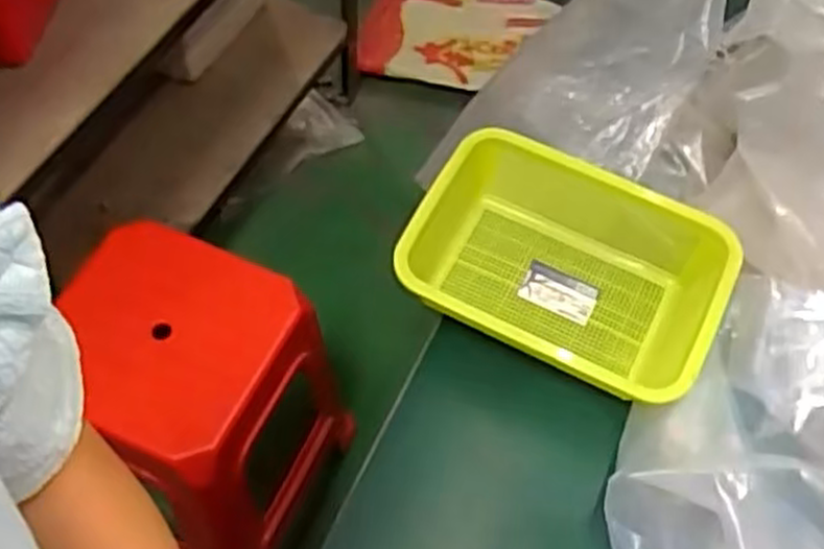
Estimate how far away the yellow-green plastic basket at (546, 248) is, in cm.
74.4
